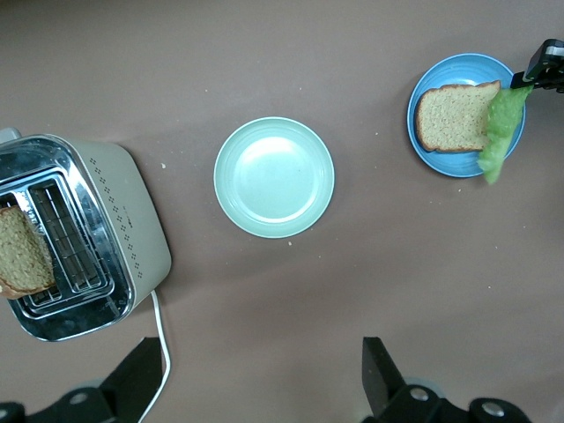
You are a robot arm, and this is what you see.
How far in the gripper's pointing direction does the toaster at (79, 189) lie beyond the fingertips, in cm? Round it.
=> around 24 cm
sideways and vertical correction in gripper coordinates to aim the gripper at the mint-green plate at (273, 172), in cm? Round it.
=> 1 cm left, 10 cm up
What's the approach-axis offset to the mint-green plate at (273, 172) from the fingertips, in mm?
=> around 425 mm
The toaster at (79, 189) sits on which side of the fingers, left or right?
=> left
